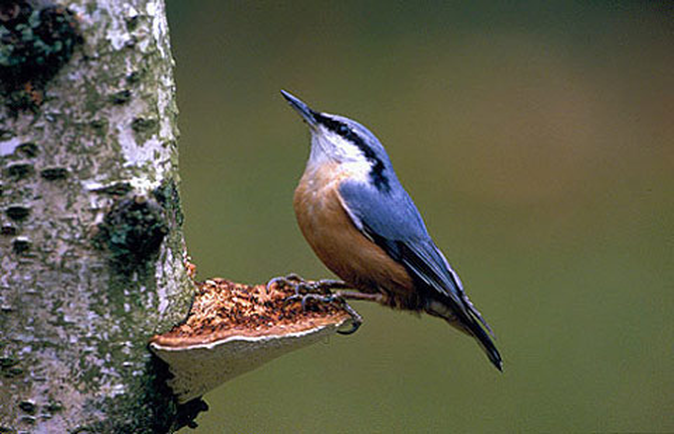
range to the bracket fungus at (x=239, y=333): 365 mm
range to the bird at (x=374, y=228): 462 mm
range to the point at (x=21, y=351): 355 mm
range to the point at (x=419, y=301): 475 mm
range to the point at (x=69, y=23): 343 mm
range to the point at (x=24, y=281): 352 mm
